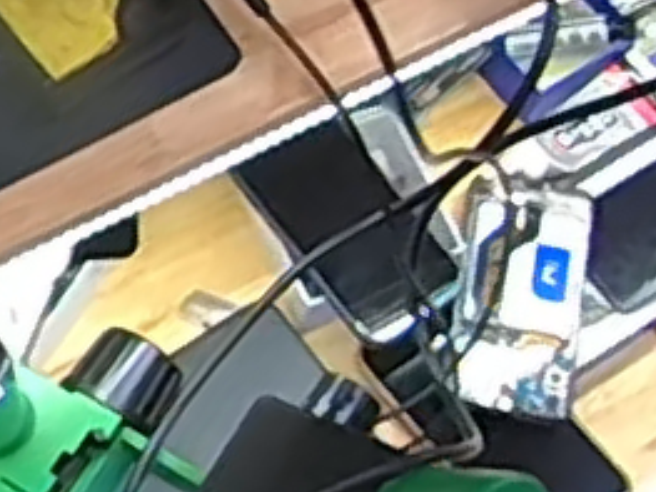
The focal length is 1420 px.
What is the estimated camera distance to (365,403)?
23.44 inches

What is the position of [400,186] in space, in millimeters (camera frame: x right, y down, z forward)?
(43, -36, 871)

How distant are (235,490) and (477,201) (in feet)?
1.187

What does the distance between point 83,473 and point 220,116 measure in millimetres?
167

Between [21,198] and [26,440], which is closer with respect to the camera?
[21,198]

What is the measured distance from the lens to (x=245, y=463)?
548 mm

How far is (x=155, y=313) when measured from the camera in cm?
83.4

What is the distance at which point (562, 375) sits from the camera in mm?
804

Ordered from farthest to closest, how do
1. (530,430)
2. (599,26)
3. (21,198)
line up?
(599,26) → (530,430) → (21,198)

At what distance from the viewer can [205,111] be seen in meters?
0.575

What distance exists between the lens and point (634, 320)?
851mm

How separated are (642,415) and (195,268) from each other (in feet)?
0.884

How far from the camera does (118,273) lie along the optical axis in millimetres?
847

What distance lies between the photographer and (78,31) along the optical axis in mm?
549

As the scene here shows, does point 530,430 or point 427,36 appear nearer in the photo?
point 427,36

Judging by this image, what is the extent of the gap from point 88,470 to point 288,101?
182 mm

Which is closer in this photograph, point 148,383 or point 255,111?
point 255,111

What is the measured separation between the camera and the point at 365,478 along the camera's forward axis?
1.720ft

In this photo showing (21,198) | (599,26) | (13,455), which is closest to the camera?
(21,198)

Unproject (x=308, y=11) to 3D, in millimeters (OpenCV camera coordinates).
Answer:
(-8, -99, 600)

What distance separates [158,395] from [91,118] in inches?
5.87

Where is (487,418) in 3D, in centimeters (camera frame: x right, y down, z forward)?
(8.7, 9.4, 79.5)

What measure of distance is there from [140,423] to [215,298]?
212 millimetres
